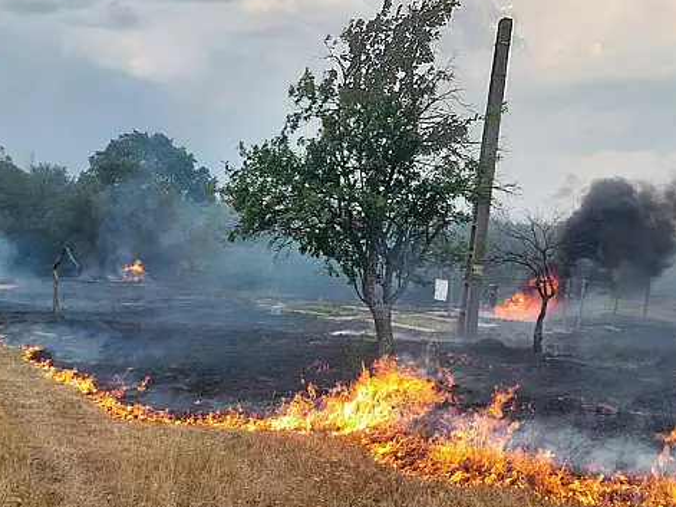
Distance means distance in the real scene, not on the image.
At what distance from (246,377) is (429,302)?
84.6 feet

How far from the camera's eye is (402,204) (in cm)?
1212

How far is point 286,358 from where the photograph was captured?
1506cm

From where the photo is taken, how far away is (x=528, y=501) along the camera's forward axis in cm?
653

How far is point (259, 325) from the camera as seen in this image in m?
22.1

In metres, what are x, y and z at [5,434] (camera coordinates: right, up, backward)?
(-4.17, -2.27, -7.54)

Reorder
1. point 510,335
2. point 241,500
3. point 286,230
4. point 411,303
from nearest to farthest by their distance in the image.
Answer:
point 241,500 < point 286,230 < point 510,335 < point 411,303

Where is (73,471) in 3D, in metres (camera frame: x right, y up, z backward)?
(-2.96, -2.44, -6.75)

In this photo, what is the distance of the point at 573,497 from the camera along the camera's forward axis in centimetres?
695

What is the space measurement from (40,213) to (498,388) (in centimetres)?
4409

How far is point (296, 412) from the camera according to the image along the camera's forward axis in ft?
33.9

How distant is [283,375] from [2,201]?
1624 inches

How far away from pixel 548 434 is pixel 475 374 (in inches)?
162

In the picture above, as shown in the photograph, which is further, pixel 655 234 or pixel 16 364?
pixel 655 234

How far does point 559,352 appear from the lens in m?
17.1

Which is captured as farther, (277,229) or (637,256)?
(637,256)

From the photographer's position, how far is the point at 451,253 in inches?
539

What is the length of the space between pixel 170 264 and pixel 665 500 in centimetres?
4148

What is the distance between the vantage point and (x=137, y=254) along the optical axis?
44.9 metres

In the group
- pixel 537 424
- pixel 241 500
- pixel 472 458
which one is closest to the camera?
pixel 241 500

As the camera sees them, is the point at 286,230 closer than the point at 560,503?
No

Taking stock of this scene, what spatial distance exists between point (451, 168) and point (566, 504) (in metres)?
7.26

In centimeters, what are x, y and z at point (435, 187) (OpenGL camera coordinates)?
(188, 127, -1199)
